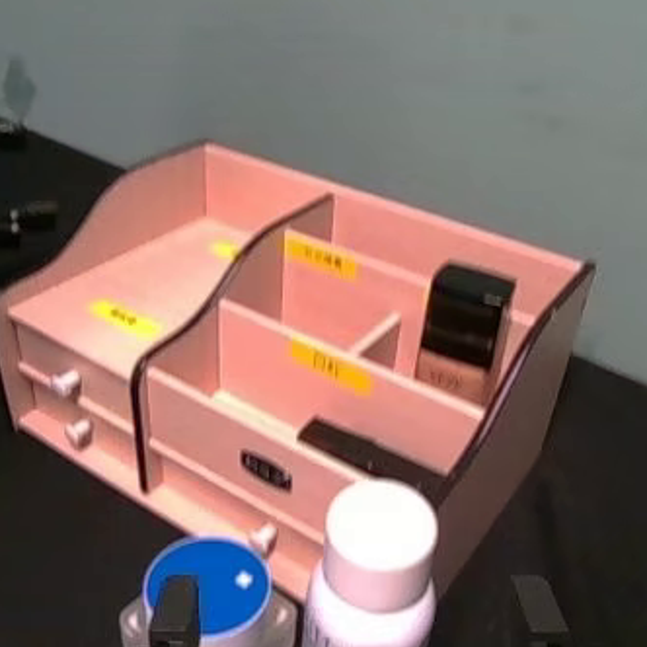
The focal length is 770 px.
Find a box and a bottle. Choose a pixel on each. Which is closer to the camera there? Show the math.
Box: at (234, 299), depth ≈ 42.9 cm
Bottle: at (373, 595), depth ≈ 23.6 cm
Compare the depths: 23.6 < 42.9
Closer to the camera: bottle
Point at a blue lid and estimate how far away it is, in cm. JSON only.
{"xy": [234, 581], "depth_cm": 32.8}
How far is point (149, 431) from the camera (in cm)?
40.9
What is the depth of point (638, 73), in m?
0.49
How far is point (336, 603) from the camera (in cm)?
24.5
